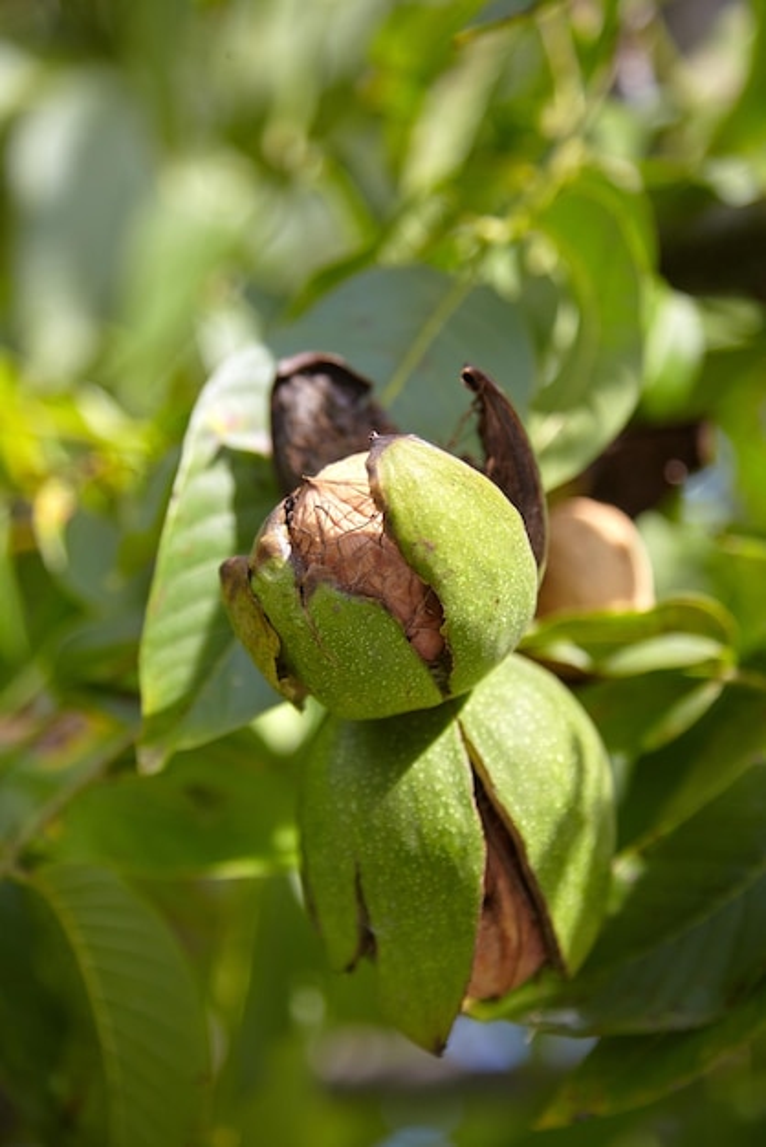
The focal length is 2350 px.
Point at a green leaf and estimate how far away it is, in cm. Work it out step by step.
Location: (191, 563)
Edge pixels: (162, 764), (239, 354)
Span in the image = √((239 - 162)² + (764 - 354)²) = 417 px
Actual span ≈ 6.1 cm
Distance from the camera = focal length × actual span / span in the image = 2350 × 6.1 / 417 = 34.4 cm
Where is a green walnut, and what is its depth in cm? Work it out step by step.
Location: (459, 845)
Edge pixels: (382, 1006), (550, 673)
Span in the image = √((550 - 382)² + (1006 - 673)²) = 373 px
Actual span ≈ 5.0 cm
Distance from the camera = focal length × actual span / span in the image = 2350 × 5.0 / 373 = 31.5 cm
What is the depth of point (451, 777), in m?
0.312
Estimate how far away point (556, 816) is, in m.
0.318
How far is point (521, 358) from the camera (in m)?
0.375
